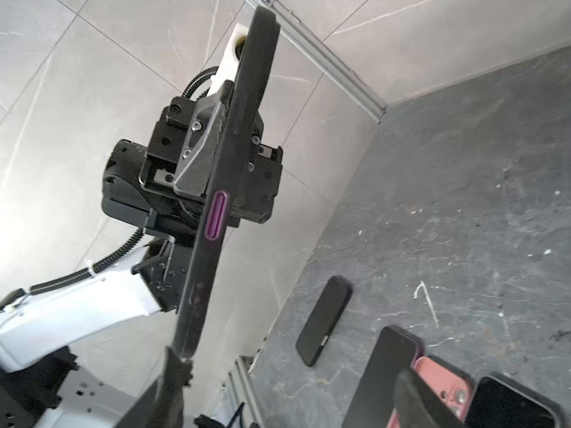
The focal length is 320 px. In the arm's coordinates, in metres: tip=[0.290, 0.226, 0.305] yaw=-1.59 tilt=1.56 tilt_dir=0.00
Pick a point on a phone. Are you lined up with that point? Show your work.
Phone: pixel (226, 176)
Spot straight below the gripper: below the image
Offset right in the image ≈ 0.013 m
Offset up in the image ≈ 0.057 m
Image right, in the arm's axes = (cos(yaw), sin(yaw)) = (cos(-1.59), sin(-1.59)) = (-0.019, -1.000)
Image up, in the arm's axes = (-sin(yaw), cos(yaw)) = (1.000, -0.019)
Move = offset right × image right + offset up × image up = 0.013 × (-0.019, -1.000) + 0.057 × (1.000, -0.019) = (0.057, -0.014) m
Goal = tip + move = (0.290, 0.226) + (0.057, -0.014) = (0.347, 0.212) m
Distance to move = √(0.057² + (-0.014)²) = 0.059 m
Lined up (within 0.02 m)? 0.059 ≥ 0.02, so no
